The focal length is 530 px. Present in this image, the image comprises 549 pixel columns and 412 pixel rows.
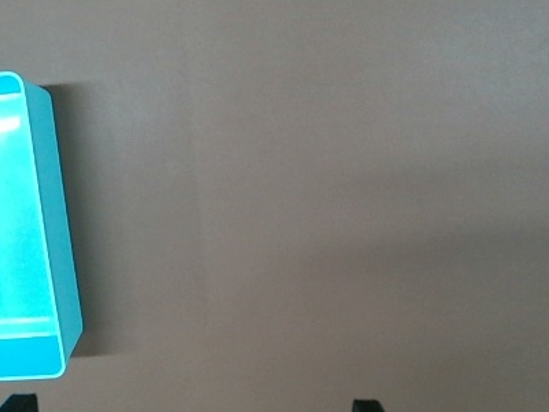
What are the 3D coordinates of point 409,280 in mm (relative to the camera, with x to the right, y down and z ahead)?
(164, 92, 663)

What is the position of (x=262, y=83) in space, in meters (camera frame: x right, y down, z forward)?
(-0.014, -0.141, 0.618)

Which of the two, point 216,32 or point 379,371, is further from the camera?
point 379,371

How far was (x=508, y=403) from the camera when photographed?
69.4 centimetres

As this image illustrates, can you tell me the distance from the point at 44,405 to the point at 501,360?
23.15 inches

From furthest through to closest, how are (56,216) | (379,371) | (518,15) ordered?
(379,371)
(518,15)
(56,216)

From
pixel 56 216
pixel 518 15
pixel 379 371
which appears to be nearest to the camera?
pixel 56 216

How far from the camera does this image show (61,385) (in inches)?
25.75

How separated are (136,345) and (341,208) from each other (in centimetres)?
30.6

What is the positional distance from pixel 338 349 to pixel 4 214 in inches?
17.48

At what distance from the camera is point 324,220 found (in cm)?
64.6

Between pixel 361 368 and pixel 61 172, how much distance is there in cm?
44.3

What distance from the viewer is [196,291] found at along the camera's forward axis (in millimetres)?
648

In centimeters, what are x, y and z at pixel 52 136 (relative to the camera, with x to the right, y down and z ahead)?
(-25.6, -8.0, 59.7)

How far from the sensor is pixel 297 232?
2.117ft

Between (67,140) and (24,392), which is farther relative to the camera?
(24,392)

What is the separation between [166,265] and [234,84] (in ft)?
0.755

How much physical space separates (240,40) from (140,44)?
114 millimetres

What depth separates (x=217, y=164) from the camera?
0.628 m

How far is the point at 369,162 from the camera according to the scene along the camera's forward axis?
0.639m

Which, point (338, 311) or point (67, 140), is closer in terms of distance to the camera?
point (67, 140)

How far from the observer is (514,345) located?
0.683 m

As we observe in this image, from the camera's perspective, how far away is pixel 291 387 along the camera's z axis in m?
0.673
